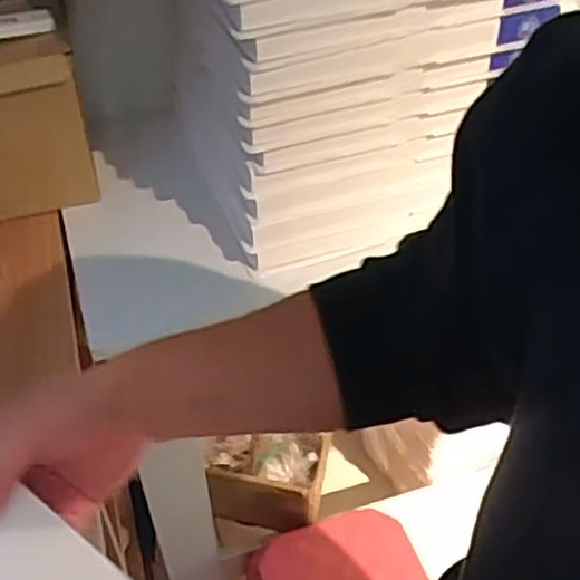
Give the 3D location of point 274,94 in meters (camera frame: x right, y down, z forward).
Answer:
(-0.014, -0.177, 0.689)

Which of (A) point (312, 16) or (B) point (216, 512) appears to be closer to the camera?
(A) point (312, 16)

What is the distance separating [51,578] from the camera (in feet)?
1.156

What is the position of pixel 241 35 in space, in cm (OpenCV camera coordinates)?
(-4.2, -21.6, 64.7)

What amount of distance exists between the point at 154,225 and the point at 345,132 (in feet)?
0.846

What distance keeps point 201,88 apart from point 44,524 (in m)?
0.560

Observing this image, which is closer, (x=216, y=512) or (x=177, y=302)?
(x=177, y=302)

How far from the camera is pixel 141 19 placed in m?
0.972

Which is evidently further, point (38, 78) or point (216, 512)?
point (216, 512)

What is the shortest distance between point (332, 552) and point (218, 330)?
0.788 meters

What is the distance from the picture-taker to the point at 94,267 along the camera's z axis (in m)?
0.768

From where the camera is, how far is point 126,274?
30.12 inches

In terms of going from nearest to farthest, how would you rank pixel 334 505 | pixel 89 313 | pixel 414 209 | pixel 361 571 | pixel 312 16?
pixel 312 16 → pixel 89 313 → pixel 414 209 → pixel 361 571 → pixel 334 505

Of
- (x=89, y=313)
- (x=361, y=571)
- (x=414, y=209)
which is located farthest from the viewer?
(x=361, y=571)

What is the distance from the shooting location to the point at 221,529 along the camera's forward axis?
3.981ft

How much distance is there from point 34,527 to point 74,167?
0.565 meters

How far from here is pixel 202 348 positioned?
0.433 m

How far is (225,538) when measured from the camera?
1.220 metres

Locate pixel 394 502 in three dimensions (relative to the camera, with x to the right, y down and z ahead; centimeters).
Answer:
(17.7, 36.4, 130.0)

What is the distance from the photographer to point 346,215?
814mm

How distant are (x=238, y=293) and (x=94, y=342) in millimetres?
154

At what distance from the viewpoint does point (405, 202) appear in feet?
2.710

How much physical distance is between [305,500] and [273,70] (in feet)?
2.320
